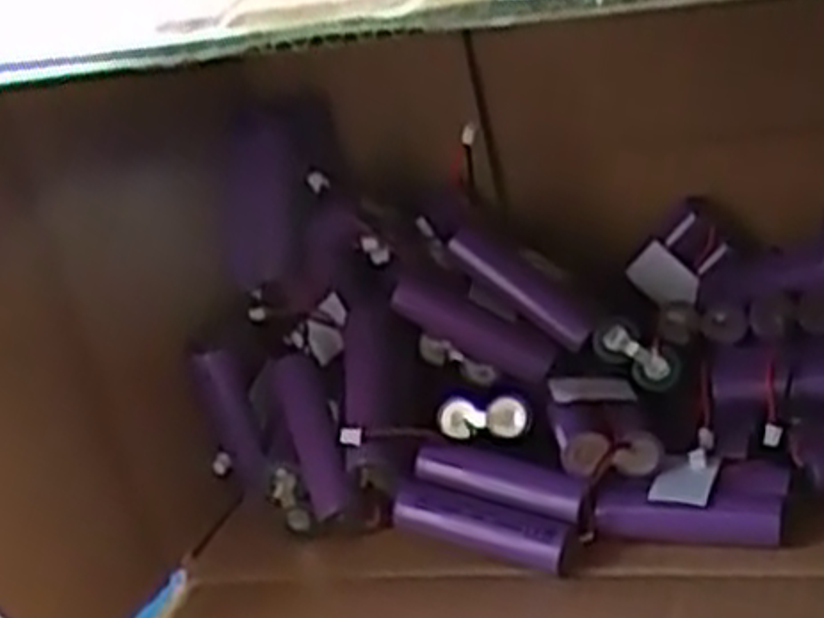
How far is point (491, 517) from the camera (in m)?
0.47
